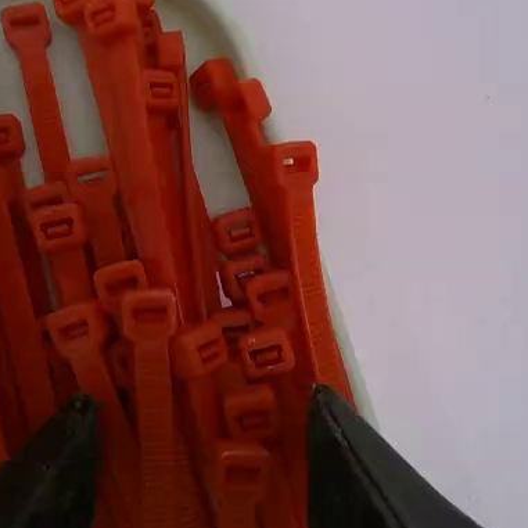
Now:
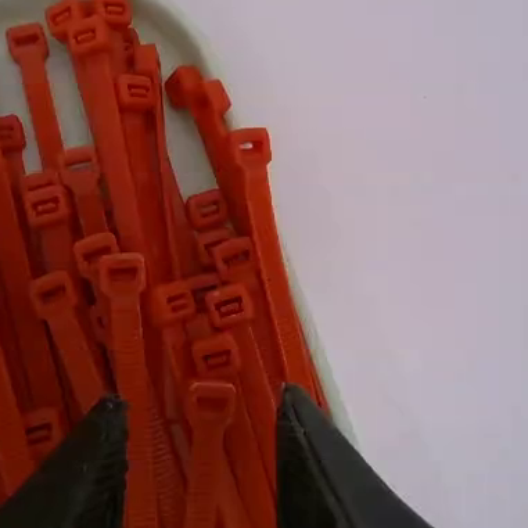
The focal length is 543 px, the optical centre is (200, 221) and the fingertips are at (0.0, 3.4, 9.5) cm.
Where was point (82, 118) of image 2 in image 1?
[94, 119]
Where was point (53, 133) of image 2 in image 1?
[57, 137]
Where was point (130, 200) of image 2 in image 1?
[156, 222]
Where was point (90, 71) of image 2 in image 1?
[106, 62]
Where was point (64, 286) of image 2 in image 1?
[85, 321]
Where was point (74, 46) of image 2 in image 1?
[90, 29]
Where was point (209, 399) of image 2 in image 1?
[240, 469]
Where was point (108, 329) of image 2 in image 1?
[132, 380]
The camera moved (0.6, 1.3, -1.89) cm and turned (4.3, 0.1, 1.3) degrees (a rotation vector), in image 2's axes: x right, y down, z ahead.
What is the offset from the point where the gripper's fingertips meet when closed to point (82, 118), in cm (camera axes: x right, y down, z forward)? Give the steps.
Match in image 1: (94, 119)
Lens distortion: small
Corrected for the turn = (94, 119) rotated by (-4.3, -0.1, -1.3) degrees = (92, 163)
Disparity in y = 163 − 118 = 45 px
Pixels from centre = 163 − 221 = -58 px
Depth = (focal length × move down − pixels from centre × move ahead) / disparity = (543 × 1.3 − (-58) × (-1.89)) / 45 = (705.9 − 109.62) / 45 = 596.28 / 45 = 13.3 cm
Right of the camera = (x − centre x) × depth / focal length = (82 − 200) × 13.3 / 543 = -2.9 cm
Down from the camera = (y − centre y) × depth / focal length = (118 − 221) × 13.3 / 543 = -2.5 cm
From the fingertips = (right, down, depth) − fingertips = (-2.9, -2.5, 13.3) − (0.0, 3.4, 9.5) = (-2.9, -5.9, 3.8) cm
Between the fingers? no
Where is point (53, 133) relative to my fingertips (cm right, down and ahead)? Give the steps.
Match in image 1: (57, 137)
Lens distortion: small
Corrected for the turn = (57, 137) rotated by (-4.3, -0.1, -1.3) degrees = (56, 182)
Disparity in y = 182 − 133 = 49 px
Pixels from centre = 182 − 221 = -39 px
Depth = (focal length × move down − pixels from centre × move ahead) / disparity = (543 × 1.3 − (-39) × (-1.89)) / 49 = (705.9 − 73.71) / 49 = 632.19 / 49 = 12.9 cm
Right of the camera = (x − centre x) × depth / focal length = (53 − 200) × 12.9 / 543 = -3.5 cm
Down from the camera = (y − centre y) × depth / focal length = (133 − 221) × 12.9 / 543 = -2.1 cm
From the fingertips = (right, down, depth) − fingertips = (-3.5, -2.1, 12.9) − (0.0, 3.4, 9.5) = (-3.5, -5.5, 3.4) cm
Between the fingers? no
